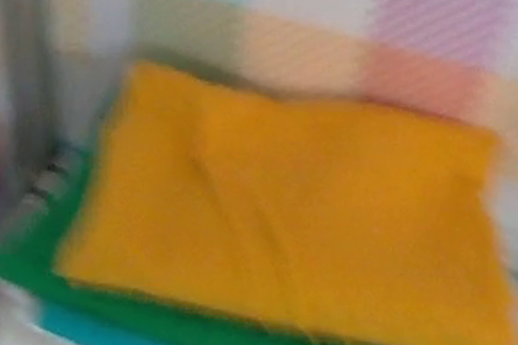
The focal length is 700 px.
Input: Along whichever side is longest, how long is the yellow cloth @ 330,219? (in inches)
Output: ~10.2 in
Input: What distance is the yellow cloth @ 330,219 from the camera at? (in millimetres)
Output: ~439 mm
